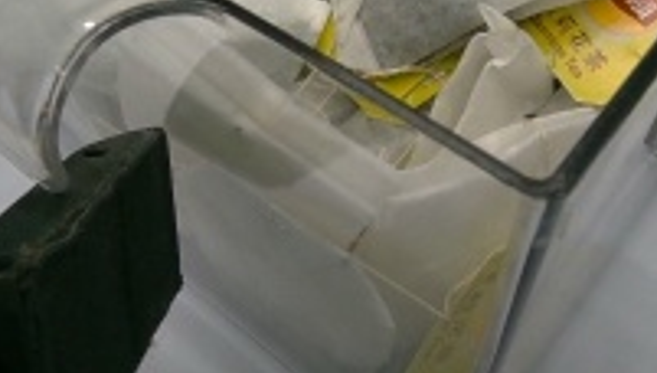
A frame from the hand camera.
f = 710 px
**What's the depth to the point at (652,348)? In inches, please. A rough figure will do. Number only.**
6

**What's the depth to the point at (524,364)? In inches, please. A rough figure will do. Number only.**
6

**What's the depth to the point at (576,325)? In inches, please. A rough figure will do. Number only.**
6

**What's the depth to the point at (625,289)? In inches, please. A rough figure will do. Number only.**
6

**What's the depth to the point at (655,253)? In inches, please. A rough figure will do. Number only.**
6

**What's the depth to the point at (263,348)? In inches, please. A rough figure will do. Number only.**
6

